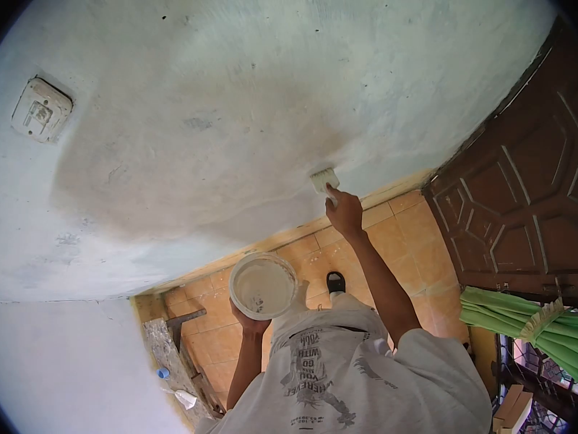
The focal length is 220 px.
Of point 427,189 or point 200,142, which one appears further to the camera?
point 427,189

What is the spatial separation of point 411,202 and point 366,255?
1233mm

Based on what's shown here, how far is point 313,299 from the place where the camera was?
147.5 cm

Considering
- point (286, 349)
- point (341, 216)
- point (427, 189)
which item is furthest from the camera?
point (427, 189)

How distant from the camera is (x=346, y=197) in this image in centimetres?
52.2

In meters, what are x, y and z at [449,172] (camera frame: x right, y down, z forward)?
(0.927, -0.268, 1.021)

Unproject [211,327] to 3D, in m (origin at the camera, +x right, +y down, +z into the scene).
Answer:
(-0.638, 0.894, 1.572)

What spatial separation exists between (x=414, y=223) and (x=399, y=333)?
1.23 meters

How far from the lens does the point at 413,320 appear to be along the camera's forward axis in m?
0.37

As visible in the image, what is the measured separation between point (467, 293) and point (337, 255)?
974 mm

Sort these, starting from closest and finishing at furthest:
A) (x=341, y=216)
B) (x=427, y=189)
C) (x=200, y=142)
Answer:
(x=200, y=142)
(x=341, y=216)
(x=427, y=189)

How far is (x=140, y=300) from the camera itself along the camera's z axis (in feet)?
4.67

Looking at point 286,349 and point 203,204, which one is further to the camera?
point 203,204

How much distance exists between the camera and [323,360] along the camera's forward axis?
0.35 meters

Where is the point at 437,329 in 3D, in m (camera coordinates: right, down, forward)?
(1.066, 0.794, 1.172)

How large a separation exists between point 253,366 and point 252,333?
90 mm

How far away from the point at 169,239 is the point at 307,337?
1.719ft

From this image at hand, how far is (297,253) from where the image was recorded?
1541 millimetres

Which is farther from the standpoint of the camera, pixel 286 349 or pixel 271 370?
pixel 286 349

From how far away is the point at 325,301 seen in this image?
1416mm

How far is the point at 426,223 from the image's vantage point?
1.37 metres

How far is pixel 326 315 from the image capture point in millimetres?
576

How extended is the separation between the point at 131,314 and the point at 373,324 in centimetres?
163.4
